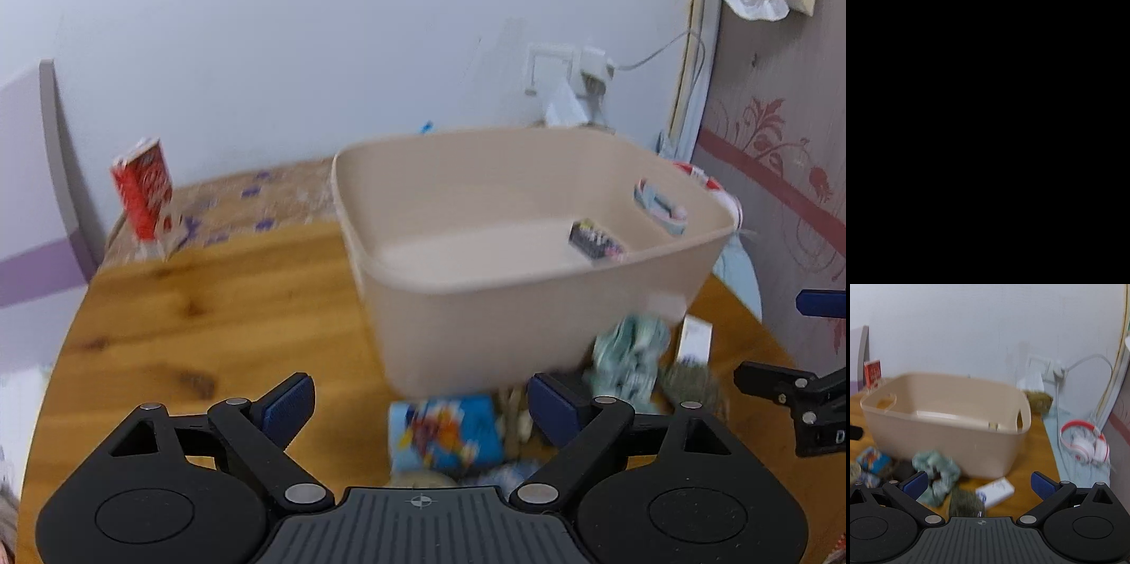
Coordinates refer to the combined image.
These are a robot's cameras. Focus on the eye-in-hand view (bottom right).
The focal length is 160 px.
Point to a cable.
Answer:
(1058,370)

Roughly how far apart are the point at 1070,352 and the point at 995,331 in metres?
0.301

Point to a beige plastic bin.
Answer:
(948, 422)

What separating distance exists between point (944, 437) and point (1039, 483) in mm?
136

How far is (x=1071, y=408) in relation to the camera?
655 millimetres

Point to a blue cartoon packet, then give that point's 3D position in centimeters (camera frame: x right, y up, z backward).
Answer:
(873,460), at (-20.7, -6.3, -22.6)

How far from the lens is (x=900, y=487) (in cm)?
8.3

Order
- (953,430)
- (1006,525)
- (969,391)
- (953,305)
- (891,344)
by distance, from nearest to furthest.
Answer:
(1006,525) → (953,430) → (969,391) → (953,305) → (891,344)

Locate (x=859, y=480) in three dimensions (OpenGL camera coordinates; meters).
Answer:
(-0.214, -0.088, -0.186)

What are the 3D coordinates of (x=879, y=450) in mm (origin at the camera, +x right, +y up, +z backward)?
(-210, -48, -251)

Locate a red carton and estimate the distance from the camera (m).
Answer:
[873, 374], 0.441 m

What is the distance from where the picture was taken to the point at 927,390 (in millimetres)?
380

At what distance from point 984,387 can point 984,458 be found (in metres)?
0.195

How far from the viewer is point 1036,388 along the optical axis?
1.723 feet

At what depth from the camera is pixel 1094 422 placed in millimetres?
625

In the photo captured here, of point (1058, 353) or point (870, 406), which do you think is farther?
point (1058, 353)

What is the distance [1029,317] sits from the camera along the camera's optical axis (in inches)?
19.17

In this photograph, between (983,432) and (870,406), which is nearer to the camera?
(983,432)

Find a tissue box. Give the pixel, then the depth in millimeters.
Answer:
[1039,400], 487 millimeters

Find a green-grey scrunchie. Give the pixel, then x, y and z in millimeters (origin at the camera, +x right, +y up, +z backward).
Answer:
[938, 469], at (-73, -64, -211)

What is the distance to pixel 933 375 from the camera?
1.179 feet

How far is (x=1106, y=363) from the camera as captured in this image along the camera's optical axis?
0.519m

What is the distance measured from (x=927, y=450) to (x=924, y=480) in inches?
4.67
